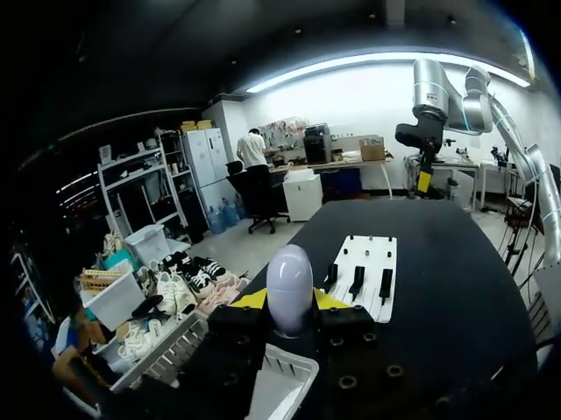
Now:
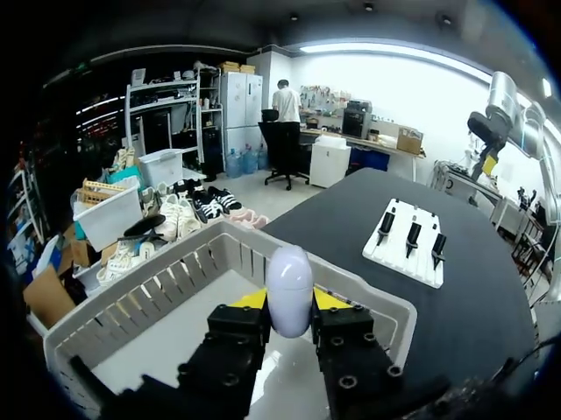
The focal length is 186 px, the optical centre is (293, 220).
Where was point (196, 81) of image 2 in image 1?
[160, 148]
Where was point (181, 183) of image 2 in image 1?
[168, 258]
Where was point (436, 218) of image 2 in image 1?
[393, 241]
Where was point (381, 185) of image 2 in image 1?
[341, 218]
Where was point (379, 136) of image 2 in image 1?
[343, 154]
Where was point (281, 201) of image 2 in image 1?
[269, 245]
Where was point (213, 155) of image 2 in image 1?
[195, 216]
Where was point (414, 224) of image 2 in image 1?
[357, 267]
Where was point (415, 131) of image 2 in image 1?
[374, 138]
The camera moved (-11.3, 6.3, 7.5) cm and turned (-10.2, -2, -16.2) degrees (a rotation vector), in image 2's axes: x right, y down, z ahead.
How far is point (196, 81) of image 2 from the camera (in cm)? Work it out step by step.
Same point in image 1: (160, 148)
Lens distortion: too large to triangulate
Estimated depth ≈ 196.8 cm
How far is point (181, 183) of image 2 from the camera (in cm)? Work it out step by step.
Same point in image 1: (168, 258)
Lens distortion: too large to triangulate
Estimated depth ≈ 90.1 cm
